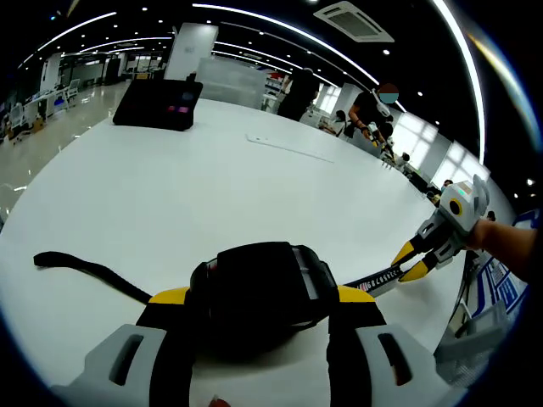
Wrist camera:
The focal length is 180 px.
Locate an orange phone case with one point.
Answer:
no orange phone case in view
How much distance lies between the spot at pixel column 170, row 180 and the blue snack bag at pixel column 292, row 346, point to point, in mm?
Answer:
blue snack bag not visible
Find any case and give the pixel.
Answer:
column 263, row 289
